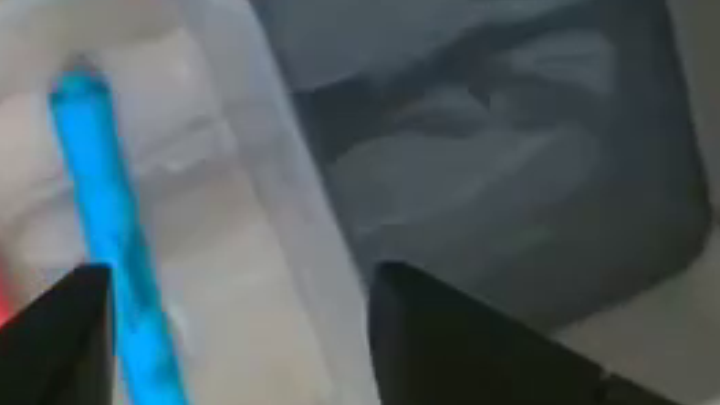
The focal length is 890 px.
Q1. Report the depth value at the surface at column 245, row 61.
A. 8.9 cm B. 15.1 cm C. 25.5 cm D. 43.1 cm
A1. C

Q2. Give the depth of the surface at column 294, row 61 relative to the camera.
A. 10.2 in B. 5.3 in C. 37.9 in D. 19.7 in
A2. A

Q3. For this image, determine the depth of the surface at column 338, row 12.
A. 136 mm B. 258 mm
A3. B

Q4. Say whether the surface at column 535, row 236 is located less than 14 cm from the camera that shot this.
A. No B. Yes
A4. A

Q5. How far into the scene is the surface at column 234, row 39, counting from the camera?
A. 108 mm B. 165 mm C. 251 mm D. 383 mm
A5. C

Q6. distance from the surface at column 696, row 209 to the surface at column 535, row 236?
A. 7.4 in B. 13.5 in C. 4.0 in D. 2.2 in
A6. D

